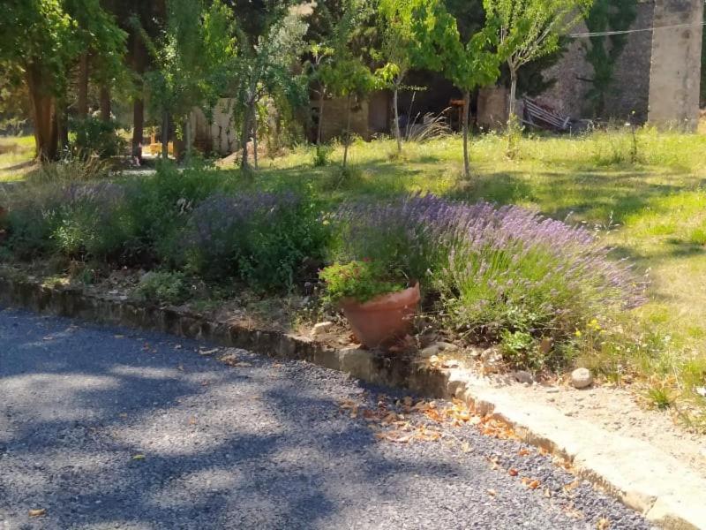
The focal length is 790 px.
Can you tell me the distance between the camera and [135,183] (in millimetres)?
7988

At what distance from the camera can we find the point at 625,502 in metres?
3.21

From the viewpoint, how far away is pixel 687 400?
157 inches

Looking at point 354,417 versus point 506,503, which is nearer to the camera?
point 506,503

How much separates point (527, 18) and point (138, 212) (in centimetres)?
782

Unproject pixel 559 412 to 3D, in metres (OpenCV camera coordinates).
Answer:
(1.05, 0.76, 4.03)

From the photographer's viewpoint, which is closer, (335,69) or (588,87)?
(335,69)

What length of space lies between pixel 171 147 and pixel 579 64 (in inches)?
605

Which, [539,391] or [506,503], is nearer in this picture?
[506,503]

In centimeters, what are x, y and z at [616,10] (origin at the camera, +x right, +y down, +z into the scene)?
(1013, -979, 3031)

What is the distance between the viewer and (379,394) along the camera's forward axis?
4609 millimetres

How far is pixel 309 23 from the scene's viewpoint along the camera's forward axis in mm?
22109

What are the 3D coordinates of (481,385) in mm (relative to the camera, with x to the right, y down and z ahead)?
(711, 667, 4367)

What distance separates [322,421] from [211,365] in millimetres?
1281

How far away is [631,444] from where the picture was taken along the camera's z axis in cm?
359

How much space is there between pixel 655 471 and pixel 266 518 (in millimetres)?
1633

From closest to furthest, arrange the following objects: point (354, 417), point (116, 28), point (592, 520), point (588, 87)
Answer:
point (592, 520) < point (354, 417) < point (116, 28) < point (588, 87)

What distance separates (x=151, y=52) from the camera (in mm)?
19438

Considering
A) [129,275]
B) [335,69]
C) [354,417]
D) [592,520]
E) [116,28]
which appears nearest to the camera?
[592,520]

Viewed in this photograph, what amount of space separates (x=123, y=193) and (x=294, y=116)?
1440cm

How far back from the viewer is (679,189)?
9805 millimetres

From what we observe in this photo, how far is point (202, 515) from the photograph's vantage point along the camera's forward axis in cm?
316

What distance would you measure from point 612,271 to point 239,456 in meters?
2.72
